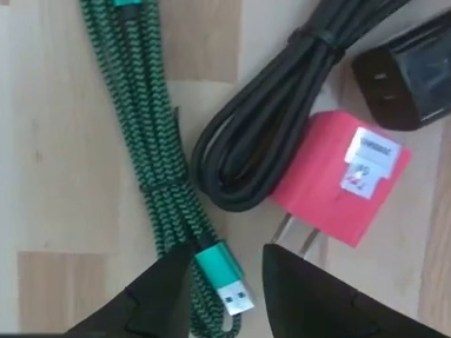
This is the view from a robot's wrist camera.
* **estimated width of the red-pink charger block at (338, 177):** 3.3cm.
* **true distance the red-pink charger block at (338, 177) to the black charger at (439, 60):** 5.0cm.
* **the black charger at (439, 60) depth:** 12.3cm.
